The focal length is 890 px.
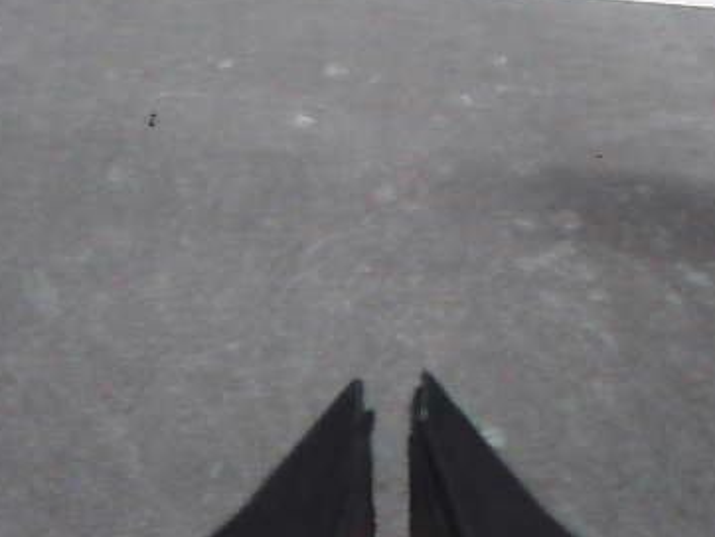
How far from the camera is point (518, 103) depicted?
0.530 m

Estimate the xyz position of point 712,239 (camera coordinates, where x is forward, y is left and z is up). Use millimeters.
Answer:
(417, -167, 13)

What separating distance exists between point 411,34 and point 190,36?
15.1 centimetres

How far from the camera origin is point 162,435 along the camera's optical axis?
0.953 feet

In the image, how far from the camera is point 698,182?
18.31 inches

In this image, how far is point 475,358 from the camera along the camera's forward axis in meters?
0.332

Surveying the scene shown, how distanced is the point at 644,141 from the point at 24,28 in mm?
378

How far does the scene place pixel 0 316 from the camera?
330 millimetres

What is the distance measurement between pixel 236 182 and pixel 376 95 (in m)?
0.133

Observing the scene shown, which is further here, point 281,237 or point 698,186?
point 698,186

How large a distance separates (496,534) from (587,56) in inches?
22.29

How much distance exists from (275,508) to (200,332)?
24.3cm

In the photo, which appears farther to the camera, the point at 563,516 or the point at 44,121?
the point at 44,121

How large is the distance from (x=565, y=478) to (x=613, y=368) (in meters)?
0.062

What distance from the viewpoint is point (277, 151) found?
45.1 cm

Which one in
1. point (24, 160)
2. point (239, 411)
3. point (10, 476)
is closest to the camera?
point (10, 476)

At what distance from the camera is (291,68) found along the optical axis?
21.35 inches

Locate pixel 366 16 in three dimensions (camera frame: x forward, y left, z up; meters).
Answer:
(0.633, -0.006, 0.181)

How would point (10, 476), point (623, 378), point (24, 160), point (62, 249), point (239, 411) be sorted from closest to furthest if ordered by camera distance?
point (10, 476)
point (239, 411)
point (623, 378)
point (62, 249)
point (24, 160)

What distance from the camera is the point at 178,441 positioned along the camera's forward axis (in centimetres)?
28.8

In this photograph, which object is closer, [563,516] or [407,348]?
[563,516]

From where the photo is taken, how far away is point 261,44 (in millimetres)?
569

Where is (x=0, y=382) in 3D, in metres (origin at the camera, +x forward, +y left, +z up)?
(0.304, 0.116, -0.037)
